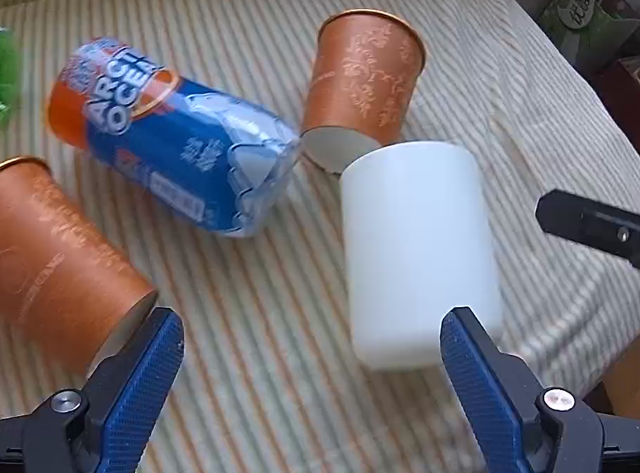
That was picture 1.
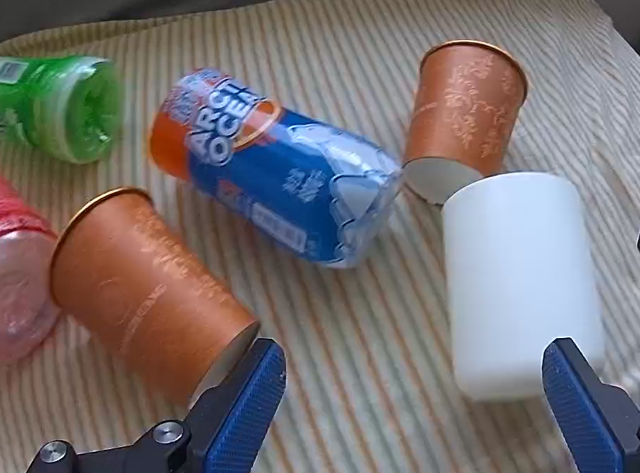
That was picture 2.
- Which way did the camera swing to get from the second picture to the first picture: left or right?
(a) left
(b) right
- b
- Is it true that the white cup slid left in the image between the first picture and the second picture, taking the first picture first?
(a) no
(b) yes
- a
